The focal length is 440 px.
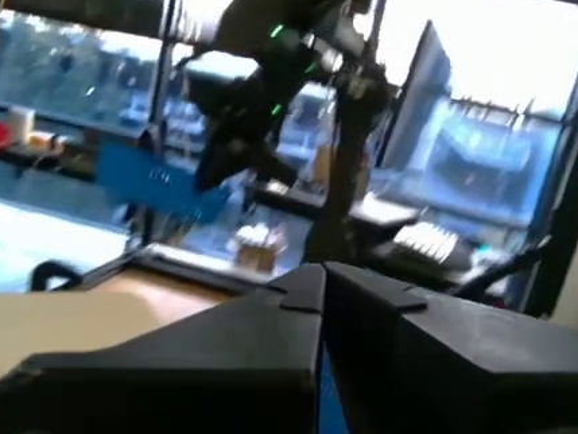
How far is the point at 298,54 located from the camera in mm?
457

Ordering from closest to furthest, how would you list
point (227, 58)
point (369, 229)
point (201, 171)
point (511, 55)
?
point (227, 58), point (201, 171), point (369, 229), point (511, 55)

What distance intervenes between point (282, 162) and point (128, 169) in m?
0.22

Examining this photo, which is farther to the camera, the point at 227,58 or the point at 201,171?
the point at 201,171

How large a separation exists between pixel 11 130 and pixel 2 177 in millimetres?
873

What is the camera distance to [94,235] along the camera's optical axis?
342.9cm

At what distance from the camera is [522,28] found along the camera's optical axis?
9.420ft

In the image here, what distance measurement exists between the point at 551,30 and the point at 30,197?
3.93m

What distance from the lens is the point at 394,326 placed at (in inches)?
2.74

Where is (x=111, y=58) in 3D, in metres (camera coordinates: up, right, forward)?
(1.208, -1.358, 3.268)

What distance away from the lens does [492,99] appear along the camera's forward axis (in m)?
2.96

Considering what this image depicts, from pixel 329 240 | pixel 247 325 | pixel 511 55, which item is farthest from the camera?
pixel 511 55

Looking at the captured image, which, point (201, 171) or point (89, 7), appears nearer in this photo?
point (201, 171)

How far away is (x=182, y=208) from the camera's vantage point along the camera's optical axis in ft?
1.81

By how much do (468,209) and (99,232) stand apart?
2.80 metres

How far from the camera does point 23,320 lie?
0.47 m

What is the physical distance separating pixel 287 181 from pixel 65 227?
11.358ft

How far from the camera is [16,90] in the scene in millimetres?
3255

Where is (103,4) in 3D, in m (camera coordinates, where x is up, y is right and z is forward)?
(1.592, -1.396, 3.197)

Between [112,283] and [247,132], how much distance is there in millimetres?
432

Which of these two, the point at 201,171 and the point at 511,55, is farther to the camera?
the point at 511,55

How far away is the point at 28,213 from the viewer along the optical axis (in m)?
3.50

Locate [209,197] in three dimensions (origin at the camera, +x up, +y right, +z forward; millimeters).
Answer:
(24, -99, 543)
